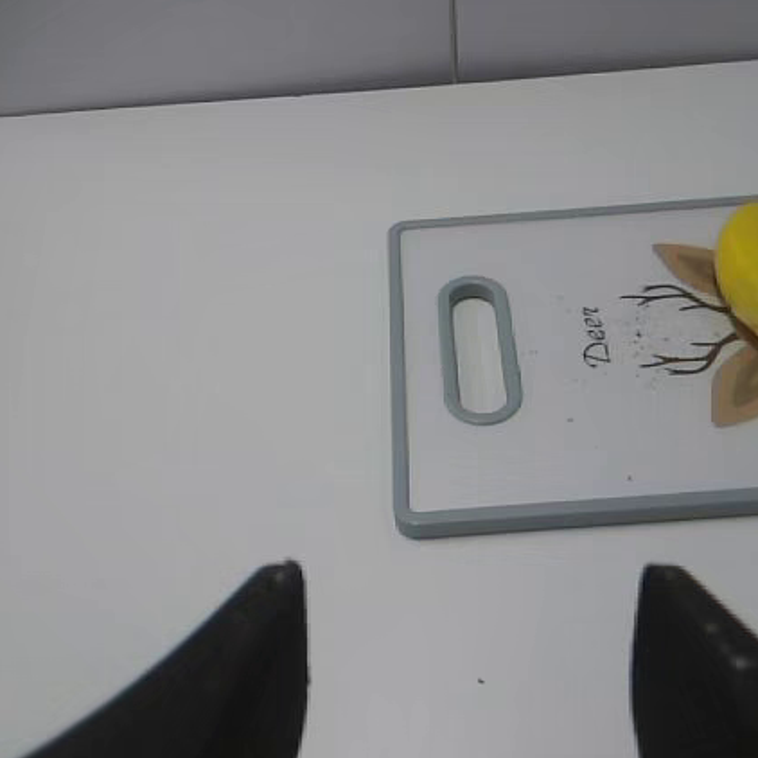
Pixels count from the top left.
**lateral offset of the cutting board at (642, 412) from the gripper fingers in centimeters?**
Right 9.0 centimetres

**How much distance separates the camera from the cutting board in centimeters?**
44.6 centimetres

